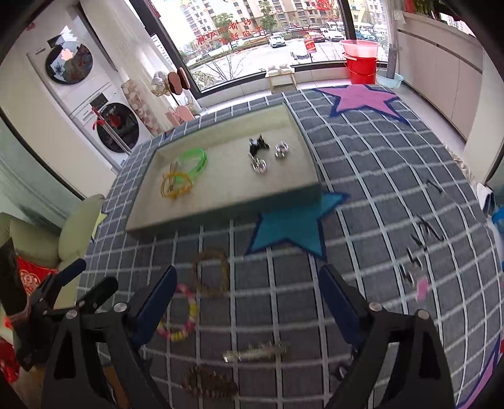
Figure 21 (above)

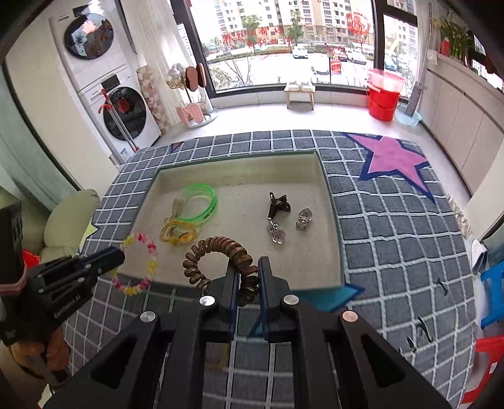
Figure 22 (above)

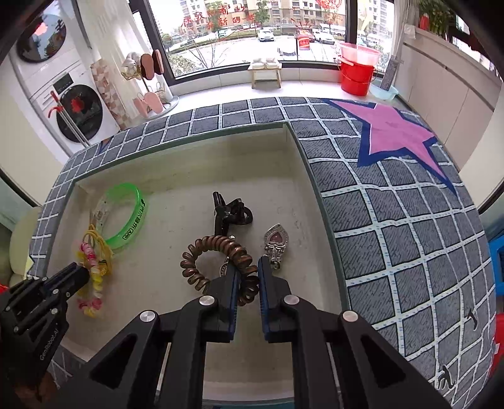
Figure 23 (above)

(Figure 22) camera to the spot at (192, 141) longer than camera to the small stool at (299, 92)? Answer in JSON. {"estimate": false}
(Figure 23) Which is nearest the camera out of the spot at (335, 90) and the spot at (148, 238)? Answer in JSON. {"estimate": "spot at (148, 238)"}
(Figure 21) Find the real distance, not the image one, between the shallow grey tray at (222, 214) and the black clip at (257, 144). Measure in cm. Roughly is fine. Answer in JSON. {"estimate_cm": 13}
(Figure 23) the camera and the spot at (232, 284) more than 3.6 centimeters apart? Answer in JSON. {"estimate": true}
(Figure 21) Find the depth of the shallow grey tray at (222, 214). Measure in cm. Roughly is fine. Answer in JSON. {"estimate_cm": 23}
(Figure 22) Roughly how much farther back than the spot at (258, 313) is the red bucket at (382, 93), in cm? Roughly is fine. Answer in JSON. {"estimate_cm": 89}
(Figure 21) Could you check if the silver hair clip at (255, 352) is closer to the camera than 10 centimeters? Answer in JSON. {"estimate": false}
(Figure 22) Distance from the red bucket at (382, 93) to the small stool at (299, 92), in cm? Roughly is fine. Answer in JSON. {"estimate_cm": 76}
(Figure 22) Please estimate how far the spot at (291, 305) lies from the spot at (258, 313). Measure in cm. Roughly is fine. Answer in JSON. {"estimate_cm": 15}
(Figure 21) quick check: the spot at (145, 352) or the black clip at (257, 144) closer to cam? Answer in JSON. {"estimate": "spot at (145, 352)"}
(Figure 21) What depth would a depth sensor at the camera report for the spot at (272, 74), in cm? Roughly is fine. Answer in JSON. {"estimate_cm": 141}
